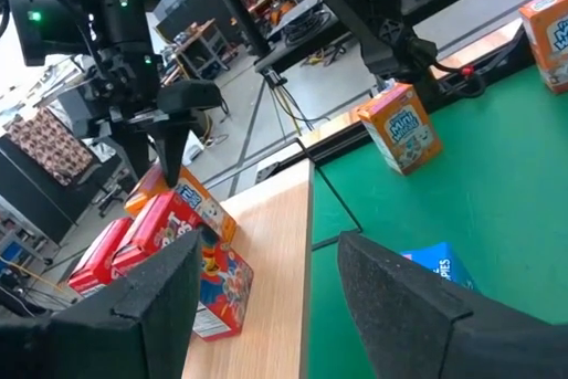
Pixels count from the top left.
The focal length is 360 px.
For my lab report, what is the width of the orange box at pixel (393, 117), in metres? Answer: 0.079 m.
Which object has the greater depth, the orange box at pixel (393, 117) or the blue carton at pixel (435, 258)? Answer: The orange box.
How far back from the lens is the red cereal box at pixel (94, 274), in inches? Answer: 11.9 in.
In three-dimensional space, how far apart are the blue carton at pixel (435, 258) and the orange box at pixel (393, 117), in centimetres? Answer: 28.6 cm.
